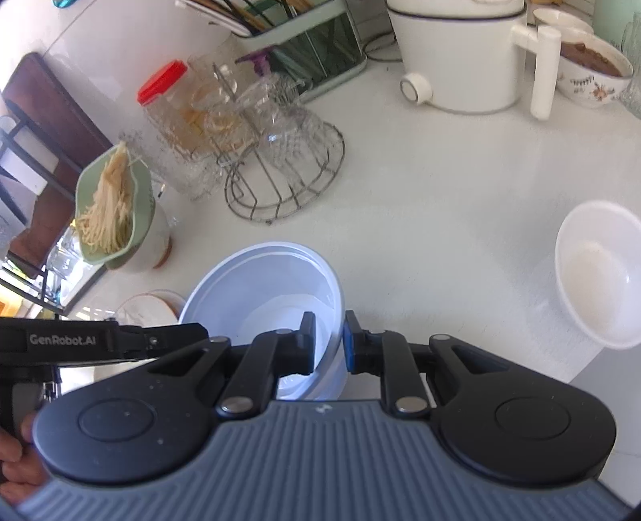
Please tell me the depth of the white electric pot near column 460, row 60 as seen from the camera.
244 millimeters.
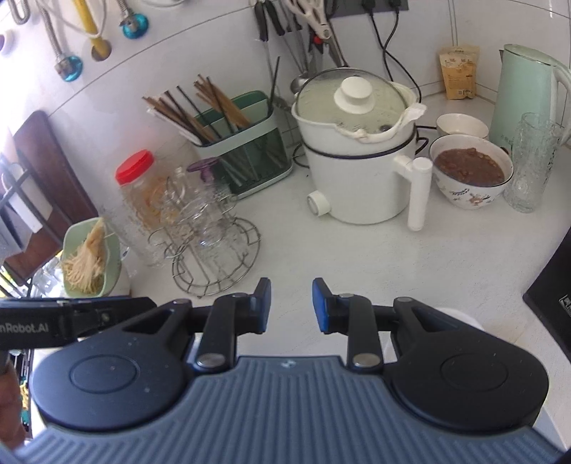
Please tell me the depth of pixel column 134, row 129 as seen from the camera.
459 millimeters.
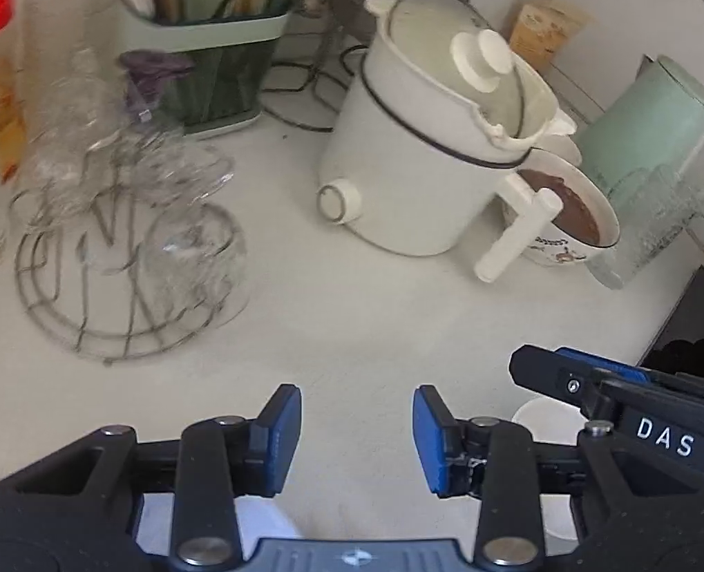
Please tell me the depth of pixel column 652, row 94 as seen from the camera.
580 millimeters.
